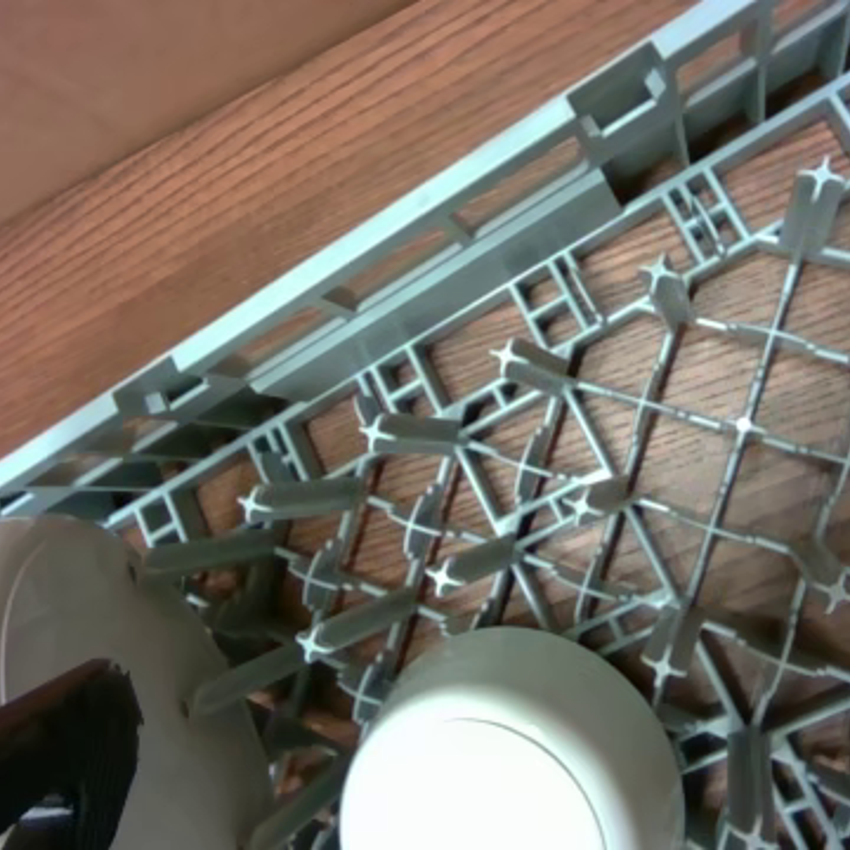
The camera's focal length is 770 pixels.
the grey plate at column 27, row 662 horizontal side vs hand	Left
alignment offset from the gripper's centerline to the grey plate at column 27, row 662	Left 13 cm, down 7 cm
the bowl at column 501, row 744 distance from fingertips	15 cm
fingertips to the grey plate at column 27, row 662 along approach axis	9 cm
